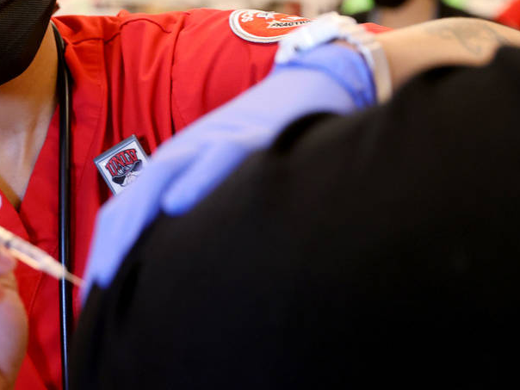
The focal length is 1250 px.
<question>How far back from the lens is the blue nitrile glove? Roughly is fine.</question>
<answer>624 mm</answer>
<question>In this photo, does point (157, 269) lie less than 1300 mm from the point the shot was taken from?</question>
<answer>yes</answer>
<question>Distance of point (133, 269) from the lens? Roughly is fine.</question>
<answer>618 mm</answer>
<question>For this image, determine the depth of point (128, 272). Roughly is fine.</question>
<answer>618 mm</answer>
<question>Depth to point (313, 39), please. Roughly is fine.</question>
<answer>695 mm</answer>
<question>In three-dimensional space, how far apart are point (128, 272) and the blue nitrile glove near (225, 146)? Roughly is fine.</question>
<answer>79 mm</answer>
